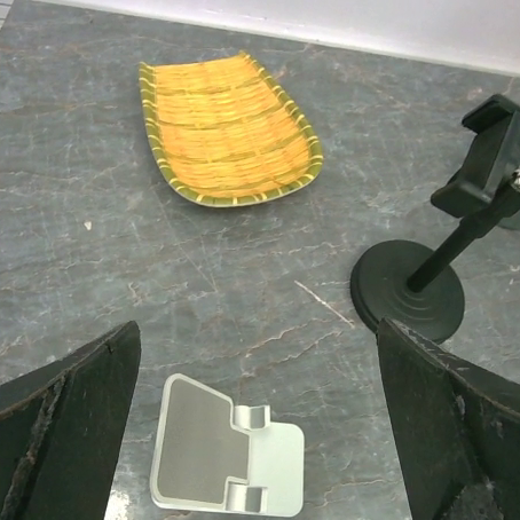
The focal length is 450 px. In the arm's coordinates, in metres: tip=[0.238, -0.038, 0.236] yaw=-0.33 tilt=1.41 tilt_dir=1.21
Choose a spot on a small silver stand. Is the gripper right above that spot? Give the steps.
Small silver stand: at (228, 458)
Going straight down, the gripper lands at: (223, 426)
Offset right in the image ≈ 0.004 m
Offset up in the image ≈ -0.017 m
Image right, in the arm's axes = (cos(yaw), sin(yaw)) = (cos(-0.33), sin(-0.33)) = (0.946, -0.324)
Image up, in the arm's axes = (-sin(yaw), cos(yaw)) = (0.324, 0.946)
Move = offset right × image right + offset up × image up = 0.004 × (0.946, -0.324) + (-0.017) × (0.324, 0.946) = (-0.002, -0.017) m
New position = tip + move = (0.238, -0.038) + (-0.002, -0.017) = (0.236, -0.055) m
Distance to move = √((-0.002)² + (-0.017)²) = 0.017 m
Lined up (within 0.02 m)? 0.017 < 0.02, so yes
